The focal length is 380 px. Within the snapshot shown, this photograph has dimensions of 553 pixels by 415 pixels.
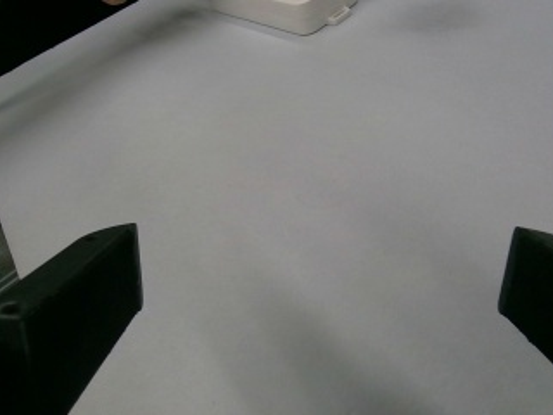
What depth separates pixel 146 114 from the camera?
0.32 metres

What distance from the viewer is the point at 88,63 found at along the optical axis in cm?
42.5

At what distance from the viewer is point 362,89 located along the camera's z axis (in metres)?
0.25

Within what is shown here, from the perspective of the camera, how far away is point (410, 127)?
21.8cm

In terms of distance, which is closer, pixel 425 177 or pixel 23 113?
pixel 425 177

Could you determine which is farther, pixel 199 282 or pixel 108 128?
pixel 108 128

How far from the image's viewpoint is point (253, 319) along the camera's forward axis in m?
0.17

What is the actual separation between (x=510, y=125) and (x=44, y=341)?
222mm

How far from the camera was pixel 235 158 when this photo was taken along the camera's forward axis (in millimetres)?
247

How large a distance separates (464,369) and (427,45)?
0.22 metres

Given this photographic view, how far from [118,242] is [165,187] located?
0.17 meters

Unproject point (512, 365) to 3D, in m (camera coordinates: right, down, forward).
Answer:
(0.084, 0.056, 0.131)

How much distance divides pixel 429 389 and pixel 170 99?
0.933ft

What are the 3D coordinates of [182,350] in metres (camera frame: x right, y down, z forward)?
(-0.043, 0.066, 0.173)

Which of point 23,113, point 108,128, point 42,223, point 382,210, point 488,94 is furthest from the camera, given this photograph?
point 23,113

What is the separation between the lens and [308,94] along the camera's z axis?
0.875 feet

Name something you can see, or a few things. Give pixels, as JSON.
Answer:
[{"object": "strip", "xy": [287, 14]}]

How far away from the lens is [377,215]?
0.614 feet
